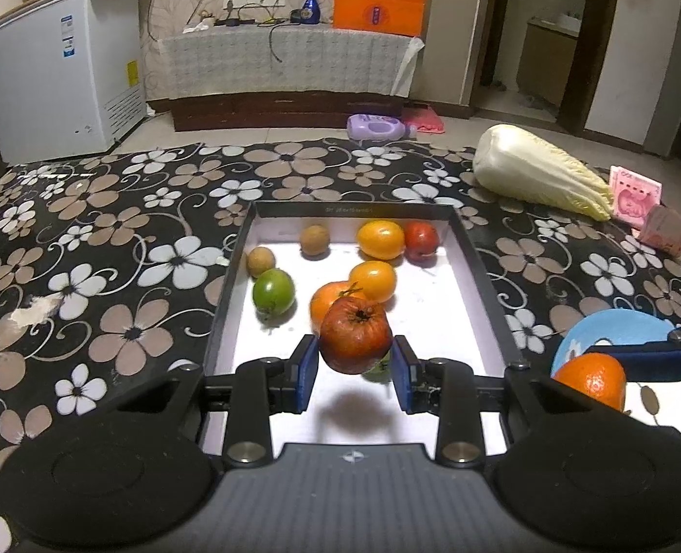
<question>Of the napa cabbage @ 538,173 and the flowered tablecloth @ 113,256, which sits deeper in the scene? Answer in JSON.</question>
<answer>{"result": "napa cabbage"}</answer>
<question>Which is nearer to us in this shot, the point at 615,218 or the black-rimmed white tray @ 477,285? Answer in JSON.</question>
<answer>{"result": "black-rimmed white tray @ 477,285"}</answer>
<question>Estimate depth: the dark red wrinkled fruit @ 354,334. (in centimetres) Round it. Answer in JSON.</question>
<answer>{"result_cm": 15}</answer>
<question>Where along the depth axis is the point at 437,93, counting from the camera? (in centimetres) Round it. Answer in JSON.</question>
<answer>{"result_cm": 195}</answer>
